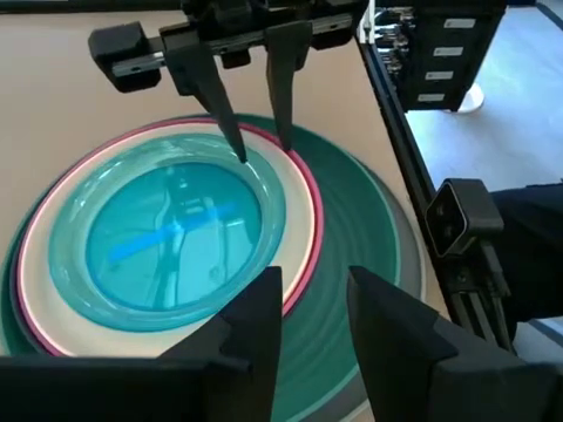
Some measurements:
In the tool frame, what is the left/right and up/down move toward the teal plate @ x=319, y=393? 12 millimetres to the right, then 105 millimetres down
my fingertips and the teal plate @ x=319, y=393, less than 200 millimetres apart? yes
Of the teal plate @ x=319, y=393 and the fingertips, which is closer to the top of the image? the fingertips
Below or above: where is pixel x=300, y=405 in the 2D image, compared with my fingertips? below
